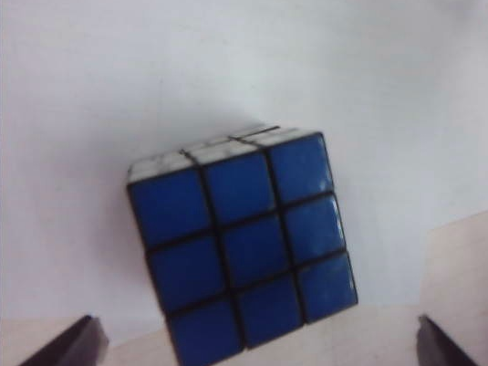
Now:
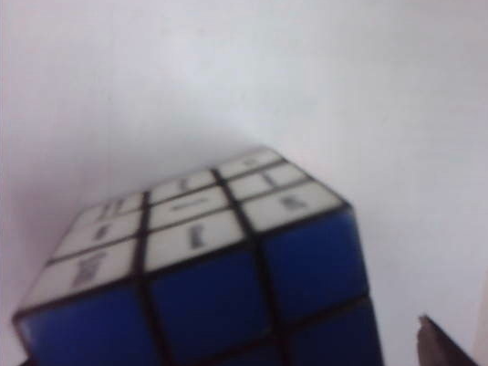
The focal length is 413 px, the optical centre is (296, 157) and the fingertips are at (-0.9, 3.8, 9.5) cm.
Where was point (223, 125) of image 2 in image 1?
[236, 106]
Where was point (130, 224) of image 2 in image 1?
[178, 158]
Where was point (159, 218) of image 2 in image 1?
[198, 152]
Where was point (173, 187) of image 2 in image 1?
[201, 144]
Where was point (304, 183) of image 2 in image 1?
[292, 131]
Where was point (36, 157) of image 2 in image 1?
[108, 116]
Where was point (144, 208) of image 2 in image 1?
[184, 153]
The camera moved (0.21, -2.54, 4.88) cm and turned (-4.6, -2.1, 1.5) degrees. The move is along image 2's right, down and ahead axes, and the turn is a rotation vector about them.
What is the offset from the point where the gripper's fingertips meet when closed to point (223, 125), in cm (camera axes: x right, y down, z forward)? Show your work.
In image 1: (236, 106)
Lens distortion: small
With the camera's turn undone = (236, 106) rotated by (4.6, 2.1, -1.5) degrees = (249, 74)
Disparity in y = 74 - 125 = -51 px
Pixels from centre = 74 - 157 = -83 px
Depth = (focal length × move down - pixels from centre × move ahead) / disparity = (413 × (-2.54) - (-83) × 4.88) / (-51) = (-1049.02 - (-405.04)) / (-51) = -643.98 / (-51) = 12.6 cm
Right of the camera = (x - centre x) × depth / focal length = (223 - 296) × 12.6 / 413 = -2.2 cm
Down from the camera = (y - centre y) × depth / focal length = (125 - 157) × 12.6 / 413 = -1.0 cm
Offset = (right, down, depth) - fingertips = (-2.2, -1.0, 12.6) - (-0.9, 3.8, 9.5) = (-1.3, -4.8, 3.1) cm
Between the fingers? no
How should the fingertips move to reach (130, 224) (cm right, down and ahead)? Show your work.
In image 1: (178, 158)
Lens distortion: small
With the camera's turn undone = (178, 158) rotated by (4.6, 2.1, -1.5) degrees = (194, 128)
Disparity in y = 128 - 224 = -96 px
Pixels from centre = 128 - 157 = -29 px
Depth = (focal length × move down - pixels from centre × move ahead) / disparity = (413 × (-2.54) - (-29) × 4.88) / (-96) = (-1049.02 - (-141.52)) / (-96) = -907.5 / (-96) = 9.5 cm
Right of the camera = (x - centre x) × depth / focal length = (130 - 296) × 9.5 / 413 = -3.8 cm
Down from the camera = (y - centre y) × depth / focal length = (224 - 157) × 9.5 / 413 = 1.5 cm
Offset = (right, down, depth) - fingertips = (-3.8, 1.5, 9.5) - (-0.9, 3.8, 9.5) = (-2.9, -2.3, 0.0) cm
Between the fingers? no
